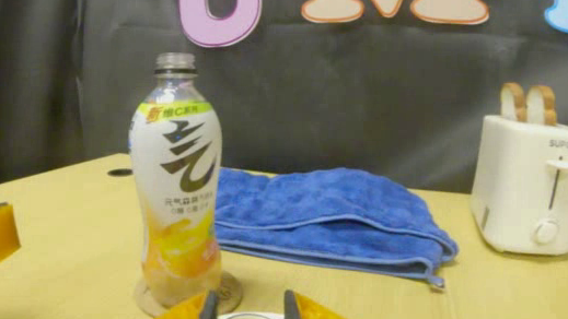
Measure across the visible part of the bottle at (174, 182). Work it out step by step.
Real size ≈ 5.3 cm
Opposite edges: (135, 182), (217, 182)
Apparent size = 217 - 135 = 82 px
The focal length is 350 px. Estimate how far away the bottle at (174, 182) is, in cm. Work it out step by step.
Depth = focal length * real size / apparent size = 350 * 5.3 / 82 = 22.6 cm
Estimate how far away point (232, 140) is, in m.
0.821
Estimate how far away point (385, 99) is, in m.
0.641
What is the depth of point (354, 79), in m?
0.663
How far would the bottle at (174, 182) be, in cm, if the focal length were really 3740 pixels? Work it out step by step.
Depth = focal length * real size / apparent size = 3740 * 5.3 / 82 = 241.7 cm
